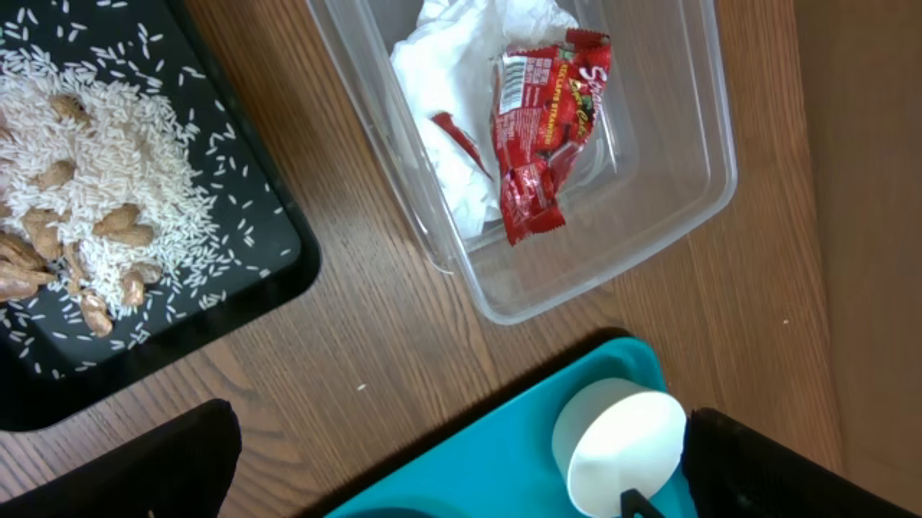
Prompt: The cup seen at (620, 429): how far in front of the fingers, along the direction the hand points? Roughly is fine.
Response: 21 centimeters

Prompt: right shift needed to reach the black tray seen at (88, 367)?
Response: nope

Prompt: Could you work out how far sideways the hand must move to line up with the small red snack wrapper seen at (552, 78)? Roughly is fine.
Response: right 5 centimeters

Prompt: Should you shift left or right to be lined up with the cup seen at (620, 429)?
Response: right

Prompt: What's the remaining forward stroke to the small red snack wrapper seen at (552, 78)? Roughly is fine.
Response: 22 centimeters

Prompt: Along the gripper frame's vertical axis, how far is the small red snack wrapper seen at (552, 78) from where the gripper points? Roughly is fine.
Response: up 5 centimeters

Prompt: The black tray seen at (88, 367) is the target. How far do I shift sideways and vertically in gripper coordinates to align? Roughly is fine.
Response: left 22 centimeters, down 11 centimeters

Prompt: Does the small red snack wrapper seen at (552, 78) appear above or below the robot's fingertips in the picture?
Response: above

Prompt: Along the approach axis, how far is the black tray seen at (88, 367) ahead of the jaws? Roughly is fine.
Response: 15 centimeters

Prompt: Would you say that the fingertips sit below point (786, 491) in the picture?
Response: nope

